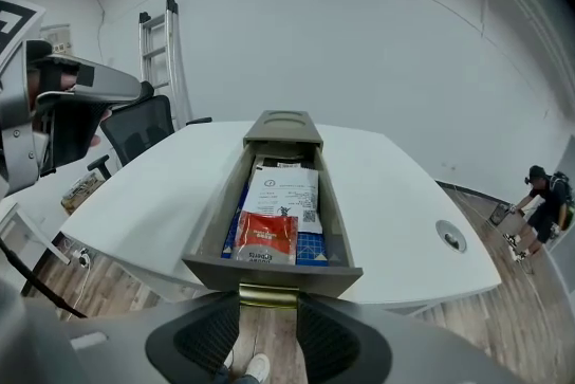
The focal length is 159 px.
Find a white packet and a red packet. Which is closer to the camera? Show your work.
White packet: pixel (283, 192), depth ~ 17.8 cm
Red packet: pixel (265, 236), depth ~ 14.4 cm
Comparison: 14.4 < 17.8
Closer: red packet
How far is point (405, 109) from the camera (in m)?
1.18
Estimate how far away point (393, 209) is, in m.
0.21
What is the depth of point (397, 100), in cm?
113.8
